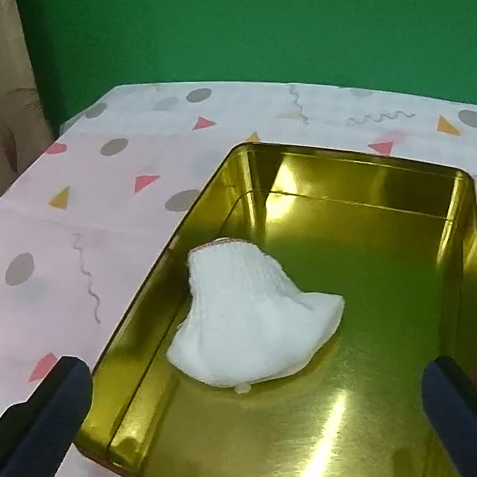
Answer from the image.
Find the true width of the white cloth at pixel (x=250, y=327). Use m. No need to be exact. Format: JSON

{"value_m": 0.07}

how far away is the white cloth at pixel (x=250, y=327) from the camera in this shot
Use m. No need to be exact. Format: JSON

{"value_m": 0.21}

